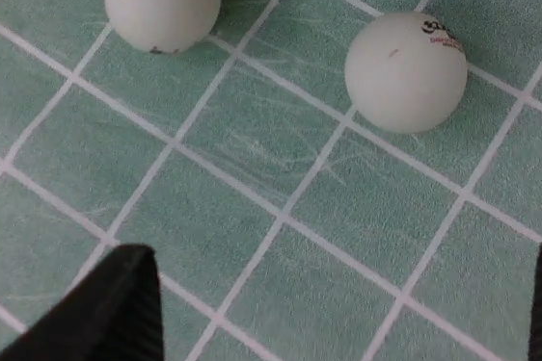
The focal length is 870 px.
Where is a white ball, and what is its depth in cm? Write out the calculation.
Location: (405, 67)
Endpoints: (365, 28), (445, 118)
Size in the image = sqrt((445 - 365)^2 + (118 - 28)^2) = 120 px
Actual size ≈ 3.5 cm
Depth = focal length * actual size / size in the image = 870 * 3.5 / 120 = 25.4 cm
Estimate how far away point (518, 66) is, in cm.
27.0
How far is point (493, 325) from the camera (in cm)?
25.3
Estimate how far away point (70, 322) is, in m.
0.093
